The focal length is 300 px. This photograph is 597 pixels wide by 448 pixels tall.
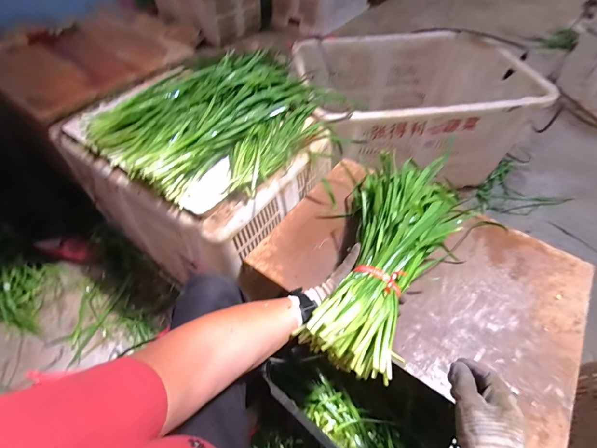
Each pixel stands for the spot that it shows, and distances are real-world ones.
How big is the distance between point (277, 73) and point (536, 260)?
71.9cm

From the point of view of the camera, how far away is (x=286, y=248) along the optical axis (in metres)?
0.61

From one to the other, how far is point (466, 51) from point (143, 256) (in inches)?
50.52

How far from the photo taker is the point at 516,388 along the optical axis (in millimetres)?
445

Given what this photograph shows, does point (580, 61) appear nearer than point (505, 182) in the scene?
No

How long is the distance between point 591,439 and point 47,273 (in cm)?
132.6

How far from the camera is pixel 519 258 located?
58.3 centimetres

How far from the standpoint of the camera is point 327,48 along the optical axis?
1048mm

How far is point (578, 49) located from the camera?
143.7 centimetres

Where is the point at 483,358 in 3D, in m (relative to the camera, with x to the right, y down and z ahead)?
(0.287, 0.208, 0.471)

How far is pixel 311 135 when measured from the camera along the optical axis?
69.1cm

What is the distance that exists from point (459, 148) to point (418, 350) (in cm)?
65.4

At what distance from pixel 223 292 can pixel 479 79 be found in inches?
45.79

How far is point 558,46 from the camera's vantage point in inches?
72.57

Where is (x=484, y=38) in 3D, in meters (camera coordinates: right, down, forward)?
(0.633, -0.631, 1.033)

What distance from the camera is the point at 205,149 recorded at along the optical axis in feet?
1.93

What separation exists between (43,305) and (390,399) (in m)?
0.94

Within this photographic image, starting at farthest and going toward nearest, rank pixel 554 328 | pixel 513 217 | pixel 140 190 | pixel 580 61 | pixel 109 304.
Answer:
1. pixel 580 61
2. pixel 513 217
3. pixel 109 304
4. pixel 140 190
5. pixel 554 328

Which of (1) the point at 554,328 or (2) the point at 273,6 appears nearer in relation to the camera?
(1) the point at 554,328

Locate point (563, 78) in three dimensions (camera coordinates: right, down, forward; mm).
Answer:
(1301, -713, 1493)

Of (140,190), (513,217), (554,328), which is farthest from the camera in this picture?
(513,217)

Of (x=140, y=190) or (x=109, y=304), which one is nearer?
(x=140, y=190)

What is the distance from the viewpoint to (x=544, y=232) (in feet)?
3.18
